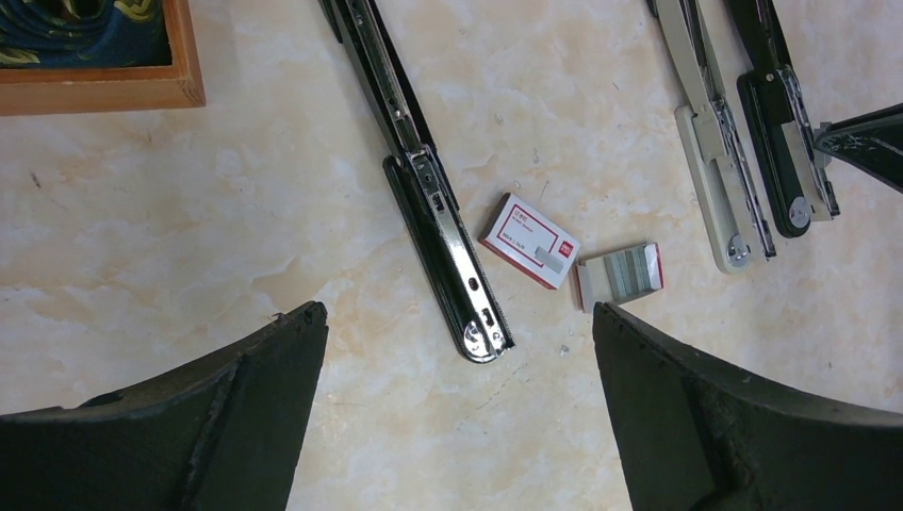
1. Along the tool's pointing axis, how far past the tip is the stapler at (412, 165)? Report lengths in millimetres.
About 135mm
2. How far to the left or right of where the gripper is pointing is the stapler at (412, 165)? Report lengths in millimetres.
28mm left
